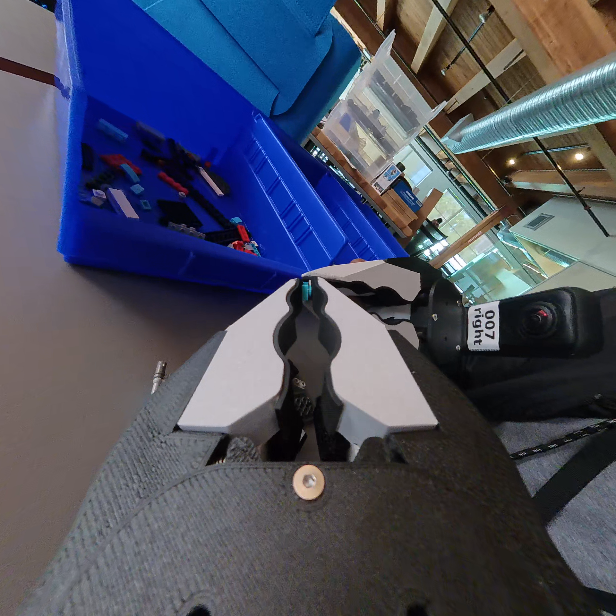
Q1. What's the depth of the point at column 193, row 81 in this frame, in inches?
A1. 12.6 inches

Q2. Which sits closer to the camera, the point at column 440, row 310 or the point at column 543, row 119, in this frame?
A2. The point at column 440, row 310

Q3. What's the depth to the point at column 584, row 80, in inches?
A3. 79.5 inches

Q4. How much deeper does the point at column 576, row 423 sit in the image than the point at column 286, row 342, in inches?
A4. 5.3 inches

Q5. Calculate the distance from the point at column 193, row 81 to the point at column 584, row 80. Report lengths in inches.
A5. 127.2 inches

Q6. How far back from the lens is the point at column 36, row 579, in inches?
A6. 3.5 inches

